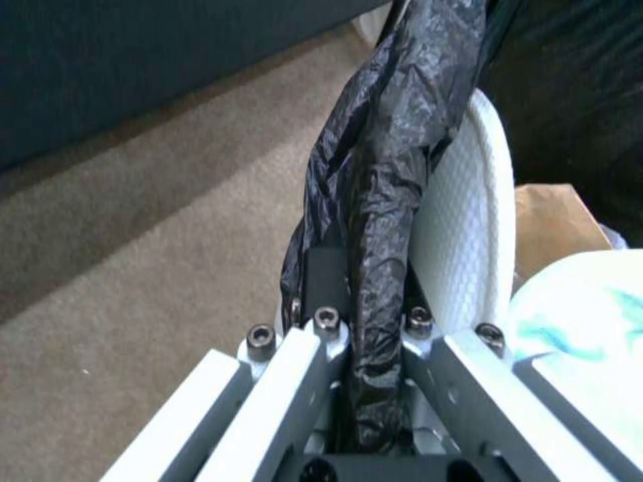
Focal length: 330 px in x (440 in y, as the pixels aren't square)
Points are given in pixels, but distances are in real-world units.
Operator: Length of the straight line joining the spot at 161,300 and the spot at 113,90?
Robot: It's about 23.4 cm.
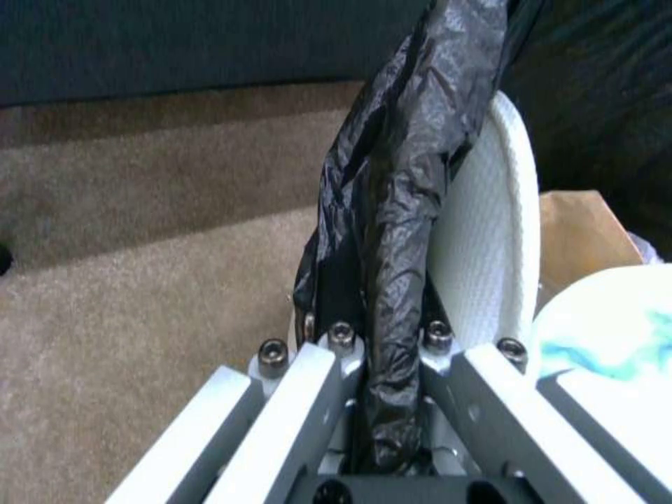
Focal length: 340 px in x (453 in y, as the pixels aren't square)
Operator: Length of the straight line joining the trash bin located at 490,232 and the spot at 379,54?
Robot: It's about 22.2 cm.
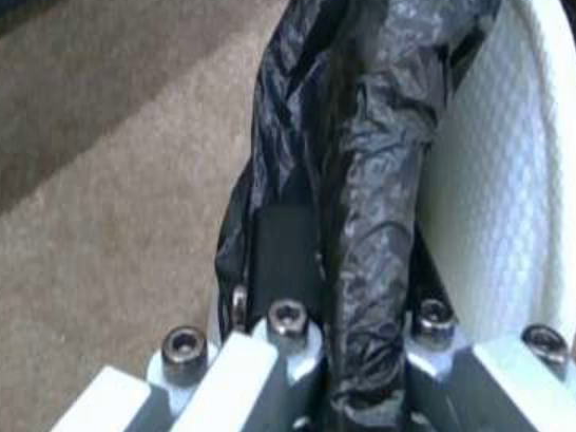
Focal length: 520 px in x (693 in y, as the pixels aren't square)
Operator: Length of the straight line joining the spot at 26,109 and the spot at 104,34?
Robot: It's about 10.3 cm.
